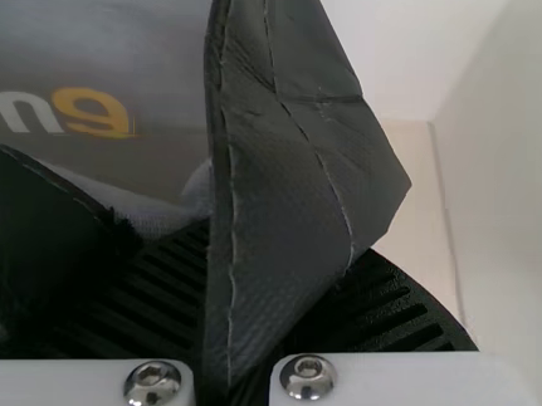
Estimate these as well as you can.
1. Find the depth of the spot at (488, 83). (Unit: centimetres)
41.9 centimetres
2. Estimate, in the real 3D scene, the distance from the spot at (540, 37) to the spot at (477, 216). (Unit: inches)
6.1 inches
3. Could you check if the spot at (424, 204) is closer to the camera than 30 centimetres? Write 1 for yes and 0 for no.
0
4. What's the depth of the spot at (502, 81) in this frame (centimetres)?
39.7 centimetres
